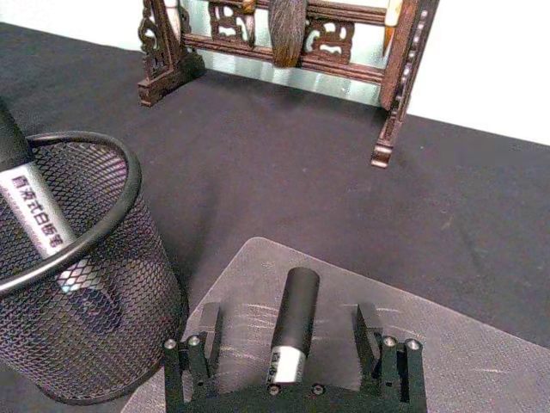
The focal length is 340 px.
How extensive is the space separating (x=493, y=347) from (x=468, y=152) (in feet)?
0.598

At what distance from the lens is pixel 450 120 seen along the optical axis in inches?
13.10

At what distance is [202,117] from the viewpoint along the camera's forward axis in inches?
13.62

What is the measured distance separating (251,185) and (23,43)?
1.591 feet

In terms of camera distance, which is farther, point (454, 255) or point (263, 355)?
point (454, 255)

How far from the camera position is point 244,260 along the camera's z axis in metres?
0.218

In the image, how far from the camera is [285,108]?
0.357 metres

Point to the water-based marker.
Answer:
[294, 311]

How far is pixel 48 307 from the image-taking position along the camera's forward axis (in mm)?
111

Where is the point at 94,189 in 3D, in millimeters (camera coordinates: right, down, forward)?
(-88, -8, 166)

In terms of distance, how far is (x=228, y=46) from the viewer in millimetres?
329

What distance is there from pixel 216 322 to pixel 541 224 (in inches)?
9.23

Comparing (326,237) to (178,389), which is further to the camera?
(326,237)

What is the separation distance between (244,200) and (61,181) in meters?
0.124

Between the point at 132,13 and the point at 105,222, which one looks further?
the point at 132,13

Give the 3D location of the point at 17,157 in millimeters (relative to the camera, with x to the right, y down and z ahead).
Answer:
(-103, -20, 136)

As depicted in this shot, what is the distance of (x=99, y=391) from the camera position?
0.153 meters

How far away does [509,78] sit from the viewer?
28.8 cm
